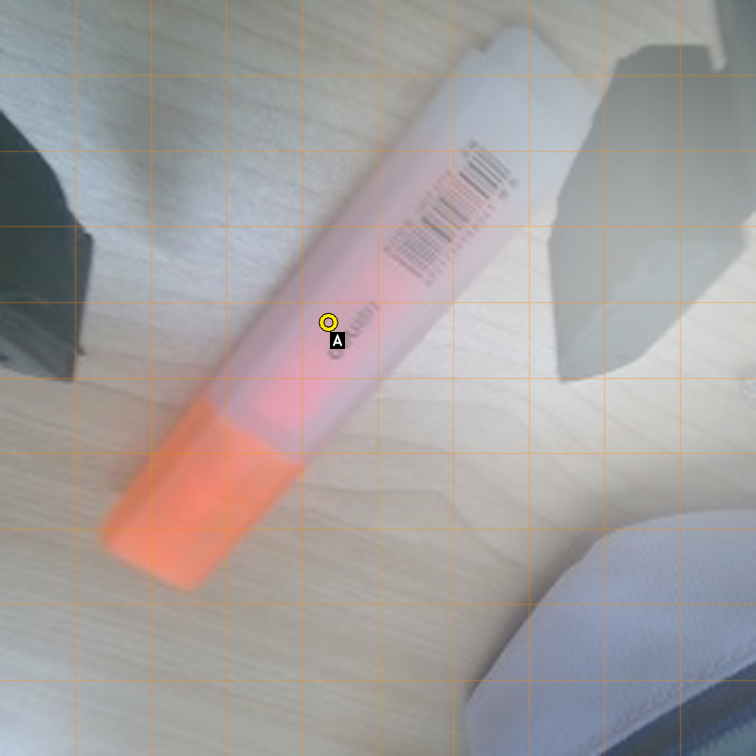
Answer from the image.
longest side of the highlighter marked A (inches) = 5
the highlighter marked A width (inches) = 1
